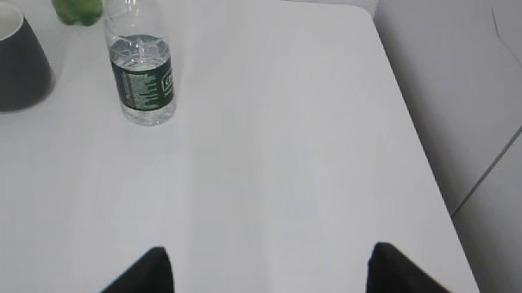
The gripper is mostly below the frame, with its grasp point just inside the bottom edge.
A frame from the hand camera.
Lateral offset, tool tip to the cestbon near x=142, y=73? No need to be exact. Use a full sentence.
Taken left-right from the claw, the cestbon near x=142, y=73 is located 5 inches to the left.
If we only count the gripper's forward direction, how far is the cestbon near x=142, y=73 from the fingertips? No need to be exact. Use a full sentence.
In the pointing direction, the distance still to close between the jaws and the cestbon near x=142, y=73 is 13 inches.
